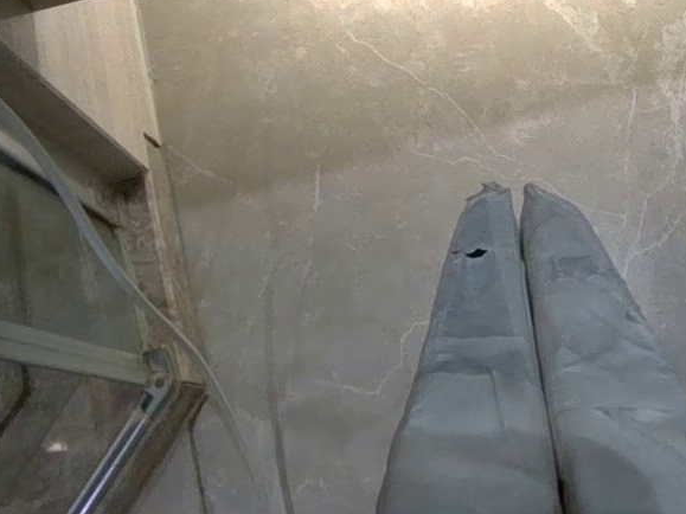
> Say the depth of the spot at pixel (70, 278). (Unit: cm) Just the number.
53.8
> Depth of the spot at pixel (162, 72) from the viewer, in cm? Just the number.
73.5
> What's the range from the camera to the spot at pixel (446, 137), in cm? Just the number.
67.8
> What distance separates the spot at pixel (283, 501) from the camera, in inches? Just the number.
24.3
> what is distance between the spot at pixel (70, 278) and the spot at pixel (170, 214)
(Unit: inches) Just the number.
5.9
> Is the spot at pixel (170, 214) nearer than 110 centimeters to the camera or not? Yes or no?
Yes
